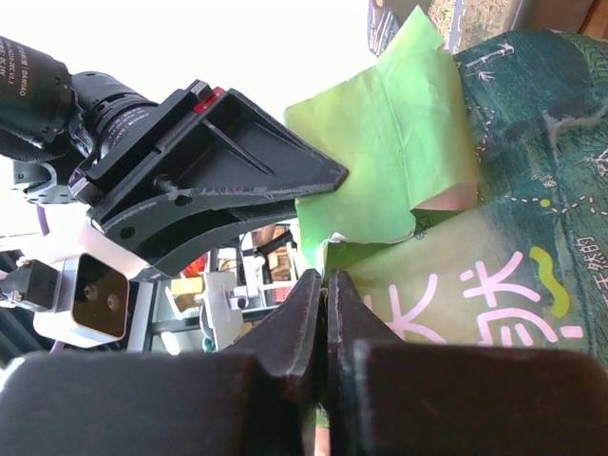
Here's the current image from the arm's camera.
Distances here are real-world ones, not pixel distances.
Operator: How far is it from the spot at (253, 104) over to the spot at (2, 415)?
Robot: about 20.5cm
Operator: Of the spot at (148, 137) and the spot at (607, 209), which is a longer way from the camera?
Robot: the spot at (148, 137)
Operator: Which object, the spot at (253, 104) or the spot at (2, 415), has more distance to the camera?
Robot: the spot at (253, 104)
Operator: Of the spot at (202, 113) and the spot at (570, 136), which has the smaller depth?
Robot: the spot at (570, 136)
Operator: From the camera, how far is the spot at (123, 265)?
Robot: about 24.4cm
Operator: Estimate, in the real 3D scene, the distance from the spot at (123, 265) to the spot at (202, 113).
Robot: about 10.1cm
